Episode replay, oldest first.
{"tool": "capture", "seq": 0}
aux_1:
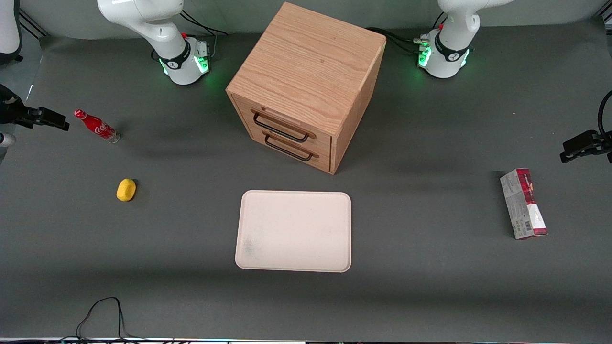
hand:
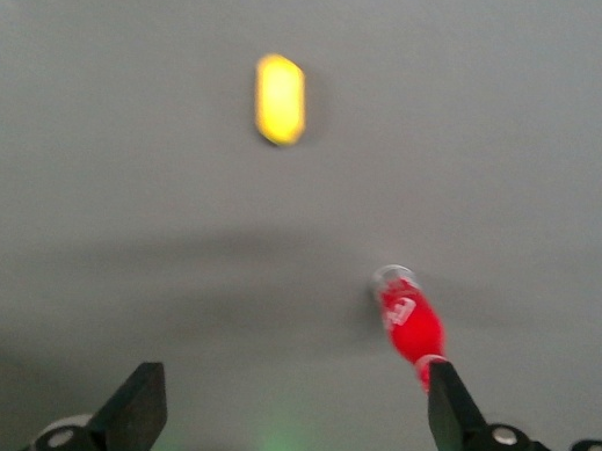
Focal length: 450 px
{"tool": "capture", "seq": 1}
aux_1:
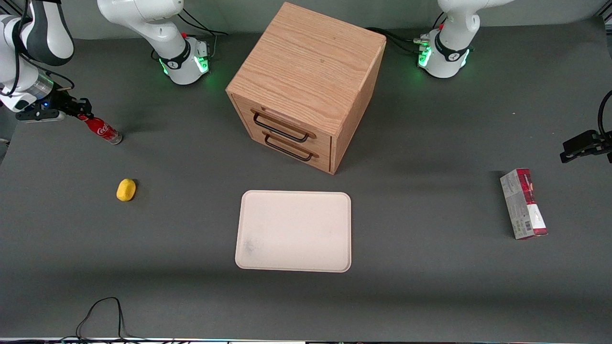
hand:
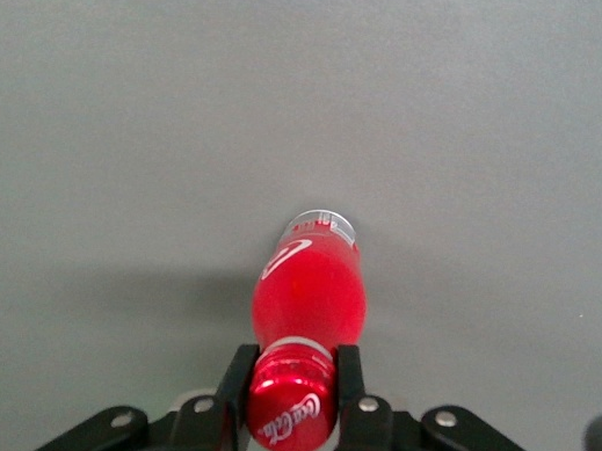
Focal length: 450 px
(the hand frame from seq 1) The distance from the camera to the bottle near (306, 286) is 176 mm.
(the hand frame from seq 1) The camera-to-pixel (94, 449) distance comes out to 96 mm.
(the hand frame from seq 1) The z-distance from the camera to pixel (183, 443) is 95 mm.
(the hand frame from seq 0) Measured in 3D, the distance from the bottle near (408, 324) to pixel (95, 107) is 374 mm.
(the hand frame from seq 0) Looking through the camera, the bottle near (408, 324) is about 392 mm away.
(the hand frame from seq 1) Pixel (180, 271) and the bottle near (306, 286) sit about 174 mm from each other.
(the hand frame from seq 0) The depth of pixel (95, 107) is 459 mm.
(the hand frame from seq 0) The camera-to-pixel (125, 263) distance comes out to 510 mm.
